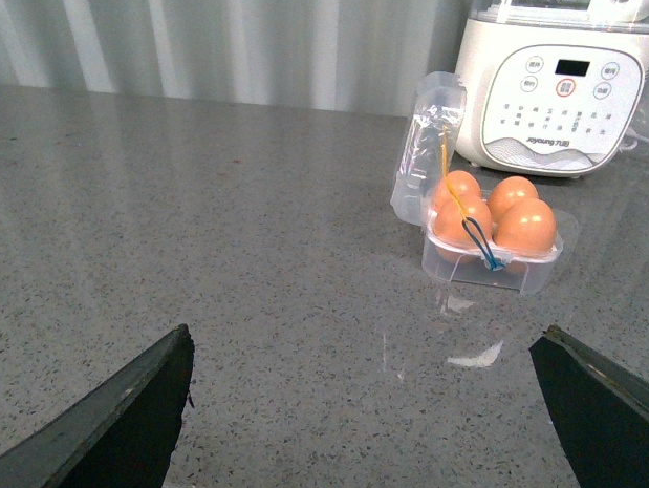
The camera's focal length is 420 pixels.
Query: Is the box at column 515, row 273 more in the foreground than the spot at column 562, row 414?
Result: No
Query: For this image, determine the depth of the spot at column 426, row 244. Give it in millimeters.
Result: 328
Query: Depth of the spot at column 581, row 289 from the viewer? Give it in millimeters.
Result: 325
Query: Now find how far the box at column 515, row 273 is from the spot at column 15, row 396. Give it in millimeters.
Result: 324
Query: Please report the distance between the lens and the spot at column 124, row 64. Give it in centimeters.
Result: 77.1
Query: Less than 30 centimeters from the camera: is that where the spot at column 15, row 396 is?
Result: Yes
